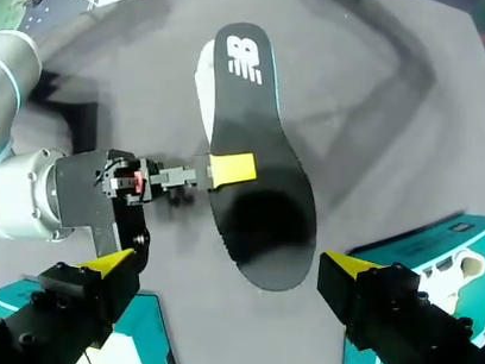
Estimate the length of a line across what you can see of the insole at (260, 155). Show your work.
True size ≈ 7.4 cm
Edge pixels: (207, 171), (291, 147)
Size in the image = √((291 − 207)² + (171 − 147)²) = 87 px
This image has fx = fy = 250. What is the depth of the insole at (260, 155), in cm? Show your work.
Distance from the camera = focal length × true size ÷ size in the image = 250 × 7.4 ÷ 87 = 21.3 cm
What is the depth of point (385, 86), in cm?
44.1
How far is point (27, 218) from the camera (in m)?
0.171
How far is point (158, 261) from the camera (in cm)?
40.4
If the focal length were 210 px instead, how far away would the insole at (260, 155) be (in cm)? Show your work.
Distance from the camera = focal length × true size ÷ size in the image = 210 × 7.4 ÷ 87 = 17.9 cm
